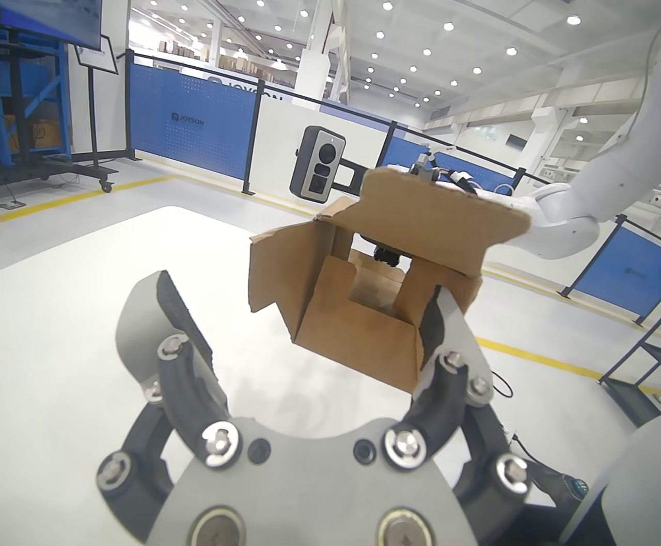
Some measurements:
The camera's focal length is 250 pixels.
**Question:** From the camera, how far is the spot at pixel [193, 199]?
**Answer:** ~2.40 m.

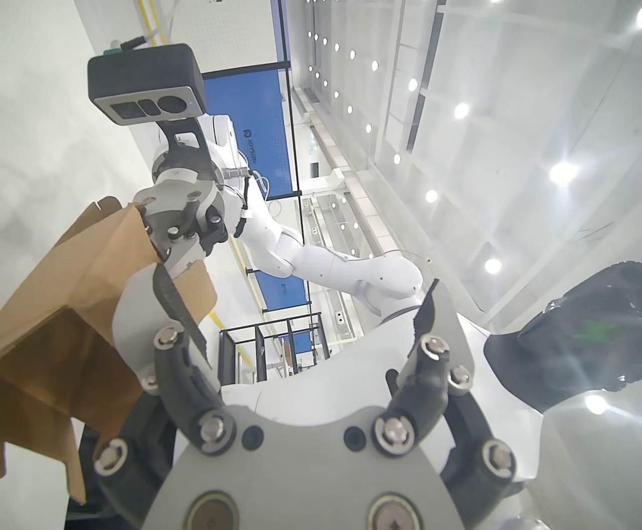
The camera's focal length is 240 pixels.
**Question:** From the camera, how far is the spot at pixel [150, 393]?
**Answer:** ~0.07 m.

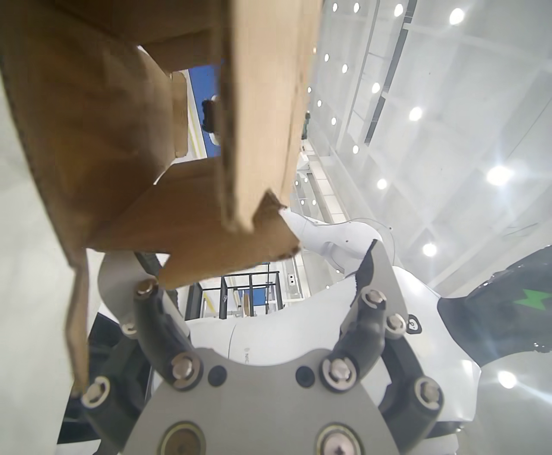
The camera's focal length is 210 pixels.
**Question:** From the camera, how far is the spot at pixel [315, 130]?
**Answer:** ~6.67 m.

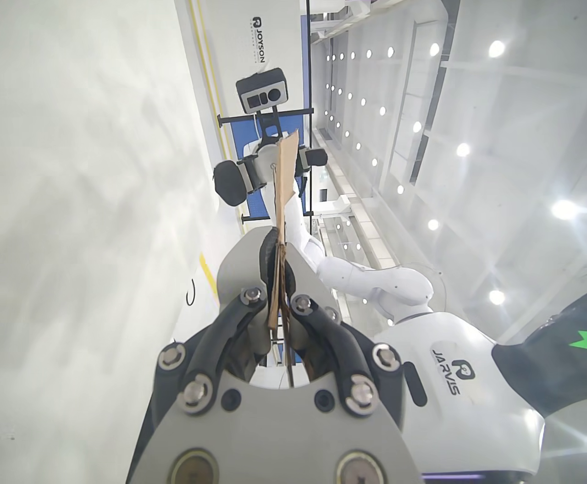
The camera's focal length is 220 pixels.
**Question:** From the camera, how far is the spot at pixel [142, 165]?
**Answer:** ~0.31 m.

